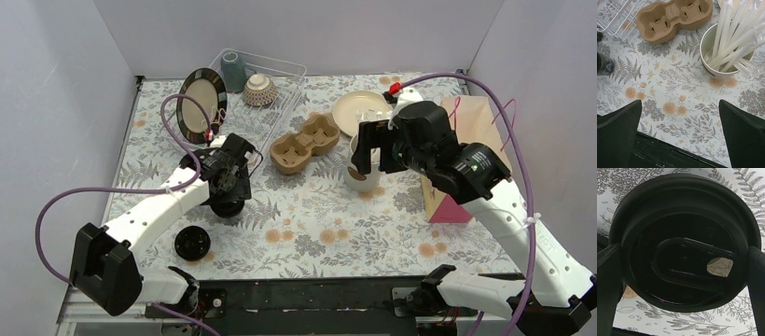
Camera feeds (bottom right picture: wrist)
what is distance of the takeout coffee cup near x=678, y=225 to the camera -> That's 13.4 centimetres.
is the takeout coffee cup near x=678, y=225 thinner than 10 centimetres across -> Yes.
